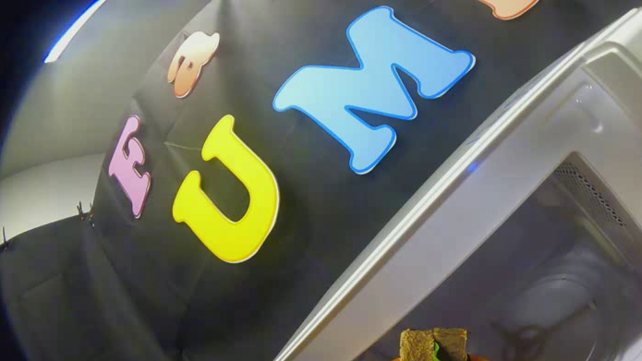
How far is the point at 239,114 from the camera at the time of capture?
0.679m

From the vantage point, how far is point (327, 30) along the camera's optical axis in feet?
1.982

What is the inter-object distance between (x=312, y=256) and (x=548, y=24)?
732mm

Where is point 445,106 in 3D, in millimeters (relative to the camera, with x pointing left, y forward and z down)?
(-209, 499, -160)

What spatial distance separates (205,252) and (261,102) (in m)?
0.415

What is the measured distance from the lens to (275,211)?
626 mm

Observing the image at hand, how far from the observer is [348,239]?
56.0 cm

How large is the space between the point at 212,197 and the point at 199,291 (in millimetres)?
282

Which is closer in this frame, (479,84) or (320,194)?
(479,84)

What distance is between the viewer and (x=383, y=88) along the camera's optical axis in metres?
0.545

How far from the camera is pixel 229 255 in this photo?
67.7 centimetres

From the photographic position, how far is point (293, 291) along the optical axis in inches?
23.87

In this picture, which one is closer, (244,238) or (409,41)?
(409,41)

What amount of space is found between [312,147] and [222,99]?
0.314 m

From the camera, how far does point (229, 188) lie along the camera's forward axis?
2.227 feet

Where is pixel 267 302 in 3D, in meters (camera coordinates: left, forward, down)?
(0.139, 0.633, 0.299)

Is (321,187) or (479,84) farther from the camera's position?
(321,187)

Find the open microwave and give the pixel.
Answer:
(575,247)
